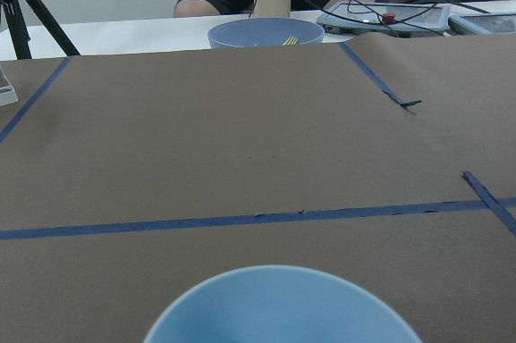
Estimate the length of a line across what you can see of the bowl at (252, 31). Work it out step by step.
True size ≈ 19.8 cm
Edges: (207, 34), (322, 28)
Size in the image = √((322 - 207)² + (34 - 28)²) = 115 px
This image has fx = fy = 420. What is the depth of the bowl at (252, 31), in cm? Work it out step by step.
Distance from the camera = focal length × true size / size in the image = 420 × 19.8 / 115 = 72.3 cm
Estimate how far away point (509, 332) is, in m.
0.210
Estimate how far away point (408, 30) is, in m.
0.935
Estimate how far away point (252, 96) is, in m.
0.464
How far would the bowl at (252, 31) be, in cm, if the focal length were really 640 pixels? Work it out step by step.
Distance from the camera = focal length × true size / size in the image = 640 × 19.8 / 115 = 110.2 cm
